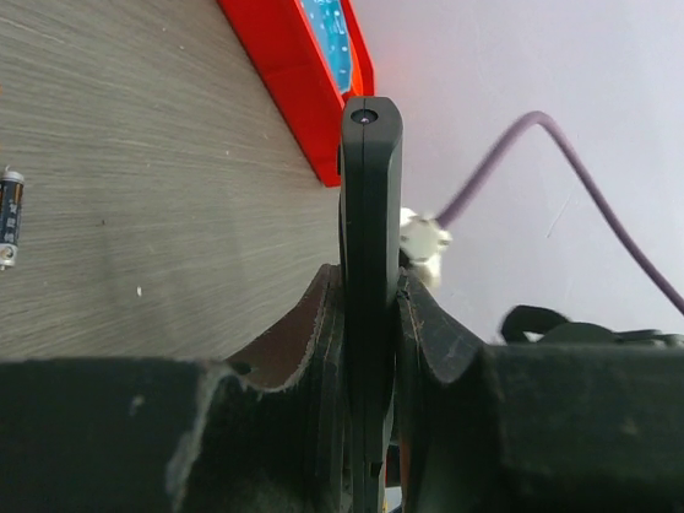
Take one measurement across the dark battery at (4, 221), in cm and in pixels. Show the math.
Real size ≈ 4.4 cm
Endpoints: (0, 269), (10, 169)
Apparent size = √((10 − 0)² + (269 − 169)²) = 100 px
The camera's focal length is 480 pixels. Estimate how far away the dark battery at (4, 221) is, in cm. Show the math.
Distance = focal length × real size / apparent size = 480 × 4.4 / 100 = 21.1 cm
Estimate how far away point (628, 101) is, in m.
0.750
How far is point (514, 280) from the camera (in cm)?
79.3
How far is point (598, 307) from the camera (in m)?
0.769
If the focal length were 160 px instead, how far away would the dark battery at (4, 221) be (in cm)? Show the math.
Distance = focal length × real size / apparent size = 160 × 4.4 / 100 = 7.0 cm
